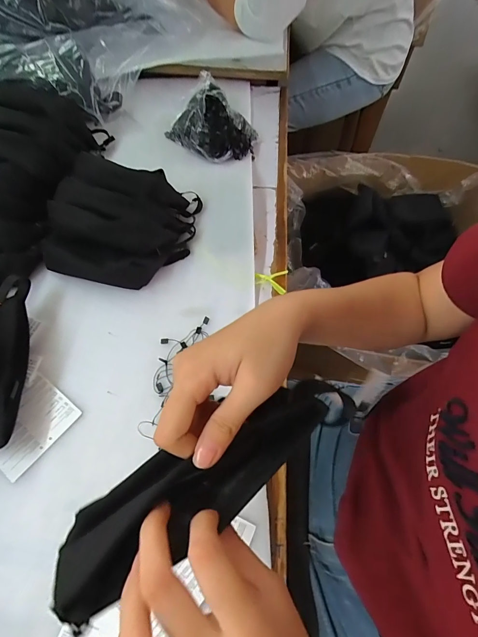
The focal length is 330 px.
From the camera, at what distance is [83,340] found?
17.87 inches

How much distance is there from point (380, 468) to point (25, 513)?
38.2 centimetres

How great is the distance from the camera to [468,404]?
0.233m

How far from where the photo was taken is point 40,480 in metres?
0.381

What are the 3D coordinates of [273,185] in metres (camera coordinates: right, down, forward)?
(0.063, -0.245, 0.606)

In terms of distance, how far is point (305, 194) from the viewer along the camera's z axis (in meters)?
0.943

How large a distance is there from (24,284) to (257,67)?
0.624 meters

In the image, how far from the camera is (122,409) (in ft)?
1.364

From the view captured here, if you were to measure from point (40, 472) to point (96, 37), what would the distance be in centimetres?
75.7

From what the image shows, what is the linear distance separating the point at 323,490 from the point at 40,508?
0.322 metres

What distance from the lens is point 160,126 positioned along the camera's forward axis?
664 mm

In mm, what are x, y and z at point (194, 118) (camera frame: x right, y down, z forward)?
(-83, -371, 611)

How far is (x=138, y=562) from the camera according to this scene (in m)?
0.165

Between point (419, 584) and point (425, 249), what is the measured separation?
837mm

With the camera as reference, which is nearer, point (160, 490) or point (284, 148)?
point (160, 490)

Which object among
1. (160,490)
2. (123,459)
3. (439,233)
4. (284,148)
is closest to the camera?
(160,490)

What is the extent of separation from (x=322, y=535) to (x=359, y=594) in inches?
2.32

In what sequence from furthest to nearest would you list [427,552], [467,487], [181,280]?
[181,280]
[427,552]
[467,487]

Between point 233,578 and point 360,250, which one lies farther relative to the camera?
point 360,250

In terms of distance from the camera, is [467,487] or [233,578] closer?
[233,578]

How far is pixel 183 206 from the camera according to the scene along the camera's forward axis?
21.24 inches

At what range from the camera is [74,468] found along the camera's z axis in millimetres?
387

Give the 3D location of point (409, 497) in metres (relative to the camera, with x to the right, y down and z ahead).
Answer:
(0.143, 0.150, 0.276)
